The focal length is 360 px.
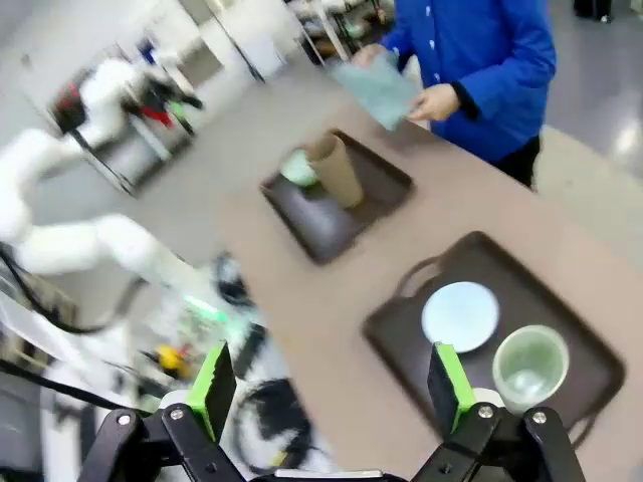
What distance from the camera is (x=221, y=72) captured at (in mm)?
3736

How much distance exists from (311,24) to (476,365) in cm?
331.5

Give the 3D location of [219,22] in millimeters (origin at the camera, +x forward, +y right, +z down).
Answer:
(3374, -1184, -2512)

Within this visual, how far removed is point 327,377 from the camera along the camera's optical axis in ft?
2.068

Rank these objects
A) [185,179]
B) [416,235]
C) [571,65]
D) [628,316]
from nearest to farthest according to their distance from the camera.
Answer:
[628,316] < [416,235] < [571,65] < [185,179]

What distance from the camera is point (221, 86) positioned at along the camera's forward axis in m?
3.836

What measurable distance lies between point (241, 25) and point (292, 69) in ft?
2.673

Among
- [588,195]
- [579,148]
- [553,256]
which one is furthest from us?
[579,148]

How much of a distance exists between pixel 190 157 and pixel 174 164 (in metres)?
0.257

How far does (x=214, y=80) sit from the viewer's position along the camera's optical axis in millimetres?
3749

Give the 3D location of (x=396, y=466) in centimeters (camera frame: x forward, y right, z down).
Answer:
(49.2, 10.9, 33.9)

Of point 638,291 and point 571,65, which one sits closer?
point 638,291

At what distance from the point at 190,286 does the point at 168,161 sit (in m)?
3.308

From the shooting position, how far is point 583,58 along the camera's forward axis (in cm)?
188.0

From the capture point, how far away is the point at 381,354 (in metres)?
0.590

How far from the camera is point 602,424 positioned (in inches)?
15.00

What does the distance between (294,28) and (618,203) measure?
12.620 ft

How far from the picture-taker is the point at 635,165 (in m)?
1.356

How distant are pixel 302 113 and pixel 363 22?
952 mm

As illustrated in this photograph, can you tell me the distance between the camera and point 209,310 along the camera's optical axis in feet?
3.345

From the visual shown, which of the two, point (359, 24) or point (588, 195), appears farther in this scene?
point (359, 24)

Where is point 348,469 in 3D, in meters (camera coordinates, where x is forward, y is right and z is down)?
(0.518, 0.035, 0.359)
